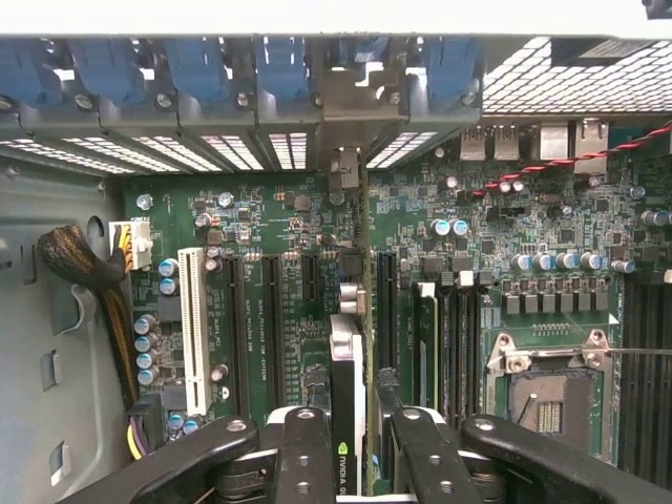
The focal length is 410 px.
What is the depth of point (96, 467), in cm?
19.2
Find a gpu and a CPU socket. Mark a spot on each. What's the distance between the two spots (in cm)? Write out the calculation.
Gpu: at (347, 389), depth ≈ 14.1 cm
CPU socket: at (550, 393), depth ≈ 23.7 cm
Gap across the image ≈ 12.6 cm
Depth gap = 23.7 - 14.1 = 9.6 cm
Straight-line distance = sqrt(gap across the image^2 + depth gap^2) = sqrt(12.6^2 + 9.6^2) = 15.8 cm
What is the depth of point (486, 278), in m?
0.217
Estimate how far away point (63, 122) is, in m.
0.107
